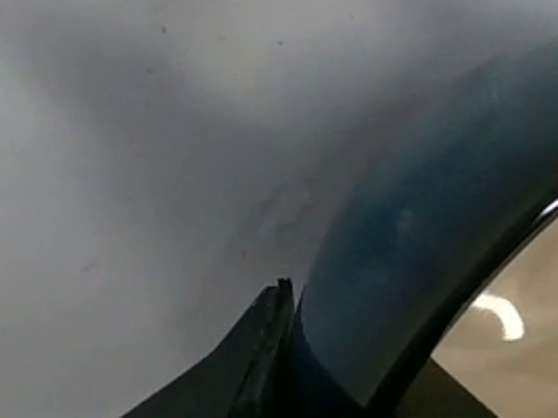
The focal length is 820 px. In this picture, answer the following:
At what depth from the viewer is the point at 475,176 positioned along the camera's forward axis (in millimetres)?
101

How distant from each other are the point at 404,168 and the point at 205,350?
7.4cm

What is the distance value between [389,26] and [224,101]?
3.2cm

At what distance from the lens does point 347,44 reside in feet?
0.472

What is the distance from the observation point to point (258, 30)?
13.8 cm

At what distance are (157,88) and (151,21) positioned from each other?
12 millimetres

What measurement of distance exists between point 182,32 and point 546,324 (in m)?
0.099

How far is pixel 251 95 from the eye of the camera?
0.472ft

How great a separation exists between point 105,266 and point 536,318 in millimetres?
90

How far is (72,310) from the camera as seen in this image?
0.513 feet

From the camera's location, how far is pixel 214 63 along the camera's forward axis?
0.456 feet

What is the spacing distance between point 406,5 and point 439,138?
4.0 cm

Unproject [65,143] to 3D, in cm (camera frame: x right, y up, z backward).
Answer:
(-3.5, 1.1, -13.9)

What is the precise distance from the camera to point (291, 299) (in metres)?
0.140

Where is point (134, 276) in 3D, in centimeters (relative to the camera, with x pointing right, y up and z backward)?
(-2.6, -1.3, -15.7)

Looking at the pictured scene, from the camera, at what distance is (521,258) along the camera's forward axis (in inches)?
6.64

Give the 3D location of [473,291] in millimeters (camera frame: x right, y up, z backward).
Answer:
(22, -9, -92)

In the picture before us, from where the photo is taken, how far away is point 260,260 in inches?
6.40
